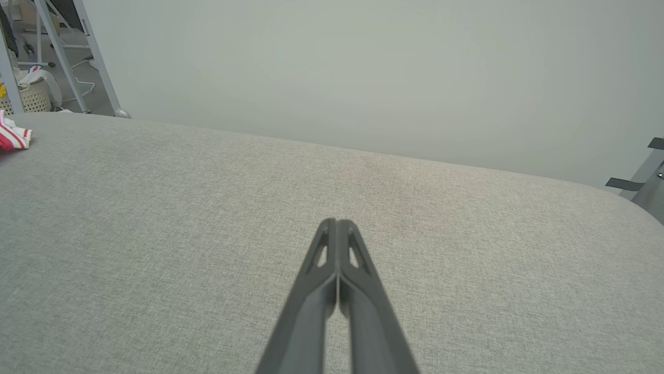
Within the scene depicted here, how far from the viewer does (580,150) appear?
1.810 ft

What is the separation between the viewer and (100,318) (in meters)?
0.199

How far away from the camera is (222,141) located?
414 millimetres

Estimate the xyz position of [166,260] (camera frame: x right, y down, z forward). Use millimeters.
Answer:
(-133, 59, 238)

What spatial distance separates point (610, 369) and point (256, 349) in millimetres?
249

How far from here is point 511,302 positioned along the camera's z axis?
24.1cm

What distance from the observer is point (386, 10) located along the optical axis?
19.13 inches

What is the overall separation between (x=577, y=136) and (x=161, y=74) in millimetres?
825

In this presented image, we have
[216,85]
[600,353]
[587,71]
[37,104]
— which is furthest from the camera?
[37,104]

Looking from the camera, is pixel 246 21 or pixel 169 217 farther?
pixel 246 21

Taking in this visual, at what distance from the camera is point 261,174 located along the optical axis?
13.54 inches

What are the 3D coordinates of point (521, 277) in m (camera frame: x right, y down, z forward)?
(0.166, 0.079, 0.263)

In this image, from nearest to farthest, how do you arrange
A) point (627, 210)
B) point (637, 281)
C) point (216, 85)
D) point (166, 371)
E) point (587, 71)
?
point (166, 371) < point (637, 281) < point (627, 210) < point (587, 71) < point (216, 85)

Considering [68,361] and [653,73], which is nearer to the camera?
[68,361]

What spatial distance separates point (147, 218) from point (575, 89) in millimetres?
636

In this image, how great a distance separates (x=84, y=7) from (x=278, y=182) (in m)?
0.637

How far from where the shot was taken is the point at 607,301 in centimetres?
25.3

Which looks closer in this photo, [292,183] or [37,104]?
[292,183]

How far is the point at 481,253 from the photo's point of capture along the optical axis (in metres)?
0.281

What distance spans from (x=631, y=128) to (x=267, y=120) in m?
0.663

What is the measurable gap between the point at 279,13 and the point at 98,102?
1.190m

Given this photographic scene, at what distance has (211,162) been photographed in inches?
14.09

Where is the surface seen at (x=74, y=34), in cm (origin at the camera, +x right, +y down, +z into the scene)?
(-172.7, -102.5, 198.2)
